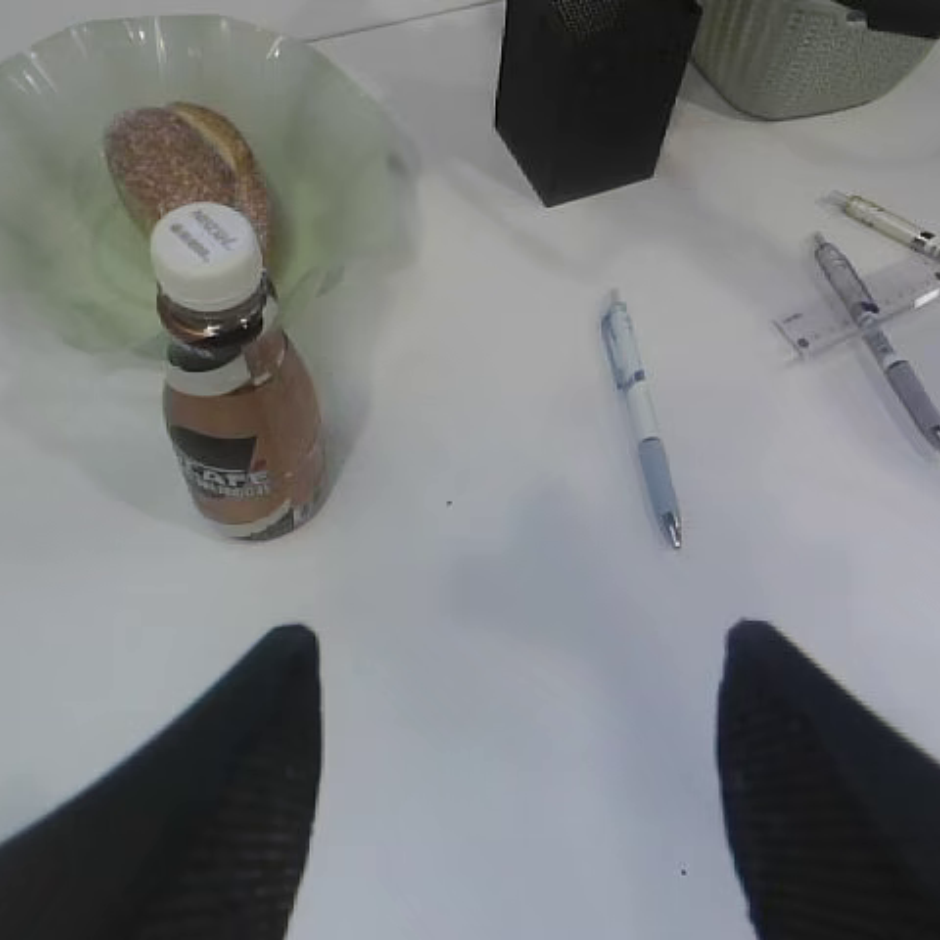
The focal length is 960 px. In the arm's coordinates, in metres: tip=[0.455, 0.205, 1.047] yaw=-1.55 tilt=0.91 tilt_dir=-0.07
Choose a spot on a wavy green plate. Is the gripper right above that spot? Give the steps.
Wavy green plate: pixel (28, 220)
Spot straight below the gripper: (417, 905)
Error right in the image ≈ -0.208 m
Error up in the image ≈ 0.299 m
Image right, in the arm's axes = (cos(yaw), sin(yaw)) = (cos(-1.55), sin(-1.55)) = (0.021, -1.000)
Image up, in the arm's axes = (-sin(yaw), cos(yaw)) = (1.000, 0.021)
Move = error right × image right + error up × image up = -0.208 × (0.021, -1.000) + 0.299 × (1.000, 0.021) = (0.295, 0.214) m
Target = tip + move = (0.455, 0.205) + (0.295, 0.214) = (0.750, 0.419) m
Length of the move = √(0.295² + 0.214²) = 0.364 m
Lined up (within 0.02 m)? 0.364 ≥ 0.02, so no
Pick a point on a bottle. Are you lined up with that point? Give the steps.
Bottle: pixel (237, 402)
Spot straight below the gripper: (417, 905)
Error right in the image ≈ -0.076 m
Error up in the image ≈ 0.149 m
Image right, in the arm's axes = (cos(yaw), sin(yaw)) = (cos(-1.55), sin(-1.55)) = (0.021, -1.000)
Image up, in the arm's axes = (-sin(yaw), cos(yaw)) = (1.000, 0.021)
Move = error right × image right + error up × image up = -0.076 × (0.021, -1.000) + 0.149 × (1.000, 0.021) = (0.147, 0.079) m
Target = tip + move = (0.455, 0.205) + (0.147, 0.079) = (0.602, 0.284) m
Length of the move = √(0.147² + 0.079²) = 0.167 m
Lined up (within 0.02 m)? 0.167 ≥ 0.02, so no
